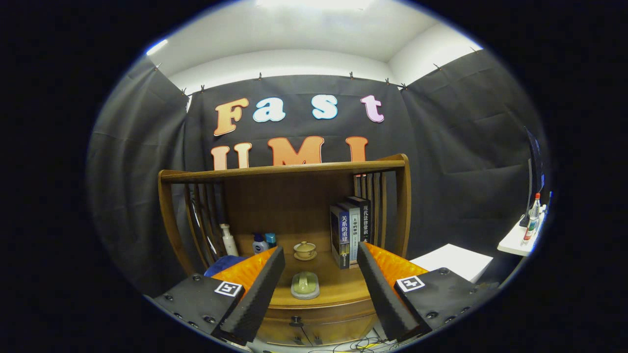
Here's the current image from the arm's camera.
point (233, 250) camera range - 21 inches
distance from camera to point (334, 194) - 26 inches
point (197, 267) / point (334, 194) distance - 49 inches
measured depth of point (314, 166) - 11 inches
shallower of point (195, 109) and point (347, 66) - Point (195, 109)
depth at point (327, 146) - 40 inches
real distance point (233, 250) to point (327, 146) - 34 inches
